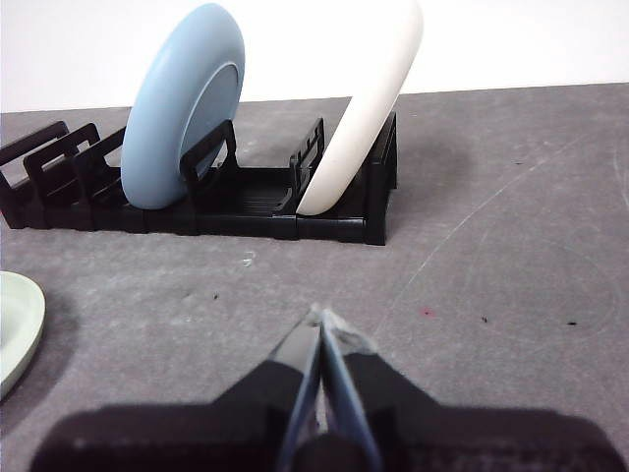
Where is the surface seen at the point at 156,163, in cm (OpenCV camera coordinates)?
(-13.3, -5.7, 35.7)

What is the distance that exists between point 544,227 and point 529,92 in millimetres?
381

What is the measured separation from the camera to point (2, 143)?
2.388 ft

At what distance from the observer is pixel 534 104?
62.5cm

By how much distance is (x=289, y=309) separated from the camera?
1.059 feet

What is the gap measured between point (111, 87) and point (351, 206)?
0.662 m

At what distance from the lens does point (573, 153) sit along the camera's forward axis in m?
0.484

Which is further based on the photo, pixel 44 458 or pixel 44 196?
pixel 44 196

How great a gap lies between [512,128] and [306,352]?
550 millimetres

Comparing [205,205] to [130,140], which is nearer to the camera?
[130,140]

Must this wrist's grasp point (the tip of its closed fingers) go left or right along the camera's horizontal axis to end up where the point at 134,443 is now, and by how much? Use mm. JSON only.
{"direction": "left", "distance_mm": 22}

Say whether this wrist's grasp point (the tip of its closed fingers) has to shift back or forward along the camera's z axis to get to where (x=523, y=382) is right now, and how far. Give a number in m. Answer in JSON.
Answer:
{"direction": "forward", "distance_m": 0.117}

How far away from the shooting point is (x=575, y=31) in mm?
654

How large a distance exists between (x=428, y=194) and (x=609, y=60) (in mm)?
450

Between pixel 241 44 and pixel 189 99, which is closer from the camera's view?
pixel 189 99

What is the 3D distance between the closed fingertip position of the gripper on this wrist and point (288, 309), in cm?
19.3

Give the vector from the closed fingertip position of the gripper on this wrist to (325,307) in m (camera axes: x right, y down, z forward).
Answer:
(0.003, 0.027, 0.187)

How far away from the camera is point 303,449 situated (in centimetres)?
10.1

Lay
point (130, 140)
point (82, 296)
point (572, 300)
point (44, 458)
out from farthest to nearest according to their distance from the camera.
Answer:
point (82, 296) > point (130, 140) > point (572, 300) > point (44, 458)

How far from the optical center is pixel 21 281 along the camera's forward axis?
343 millimetres

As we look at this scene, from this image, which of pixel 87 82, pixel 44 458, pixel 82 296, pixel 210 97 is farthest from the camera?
pixel 87 82

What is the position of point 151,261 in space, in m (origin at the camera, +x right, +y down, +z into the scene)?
(-0.151, 0.024, 0.393)

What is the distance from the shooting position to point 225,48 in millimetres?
371

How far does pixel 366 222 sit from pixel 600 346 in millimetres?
188

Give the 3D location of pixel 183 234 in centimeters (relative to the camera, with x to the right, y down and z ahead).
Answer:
(-13.4, 0.0, 42.7)

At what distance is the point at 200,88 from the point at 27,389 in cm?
24.6

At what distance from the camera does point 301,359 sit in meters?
0.096
